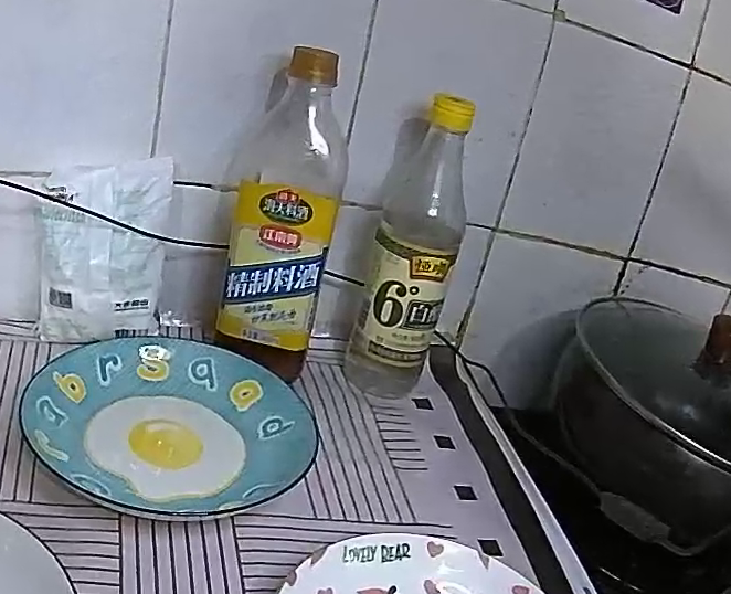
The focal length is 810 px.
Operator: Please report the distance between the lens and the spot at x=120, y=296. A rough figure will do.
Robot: Approx. 24 in.
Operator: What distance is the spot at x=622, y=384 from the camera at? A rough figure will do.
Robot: Approx. 23 in.
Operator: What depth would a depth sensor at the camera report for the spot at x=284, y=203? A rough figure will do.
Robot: Approx. 23 in.
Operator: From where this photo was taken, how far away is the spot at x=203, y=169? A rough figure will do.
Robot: Approx. 25 in.
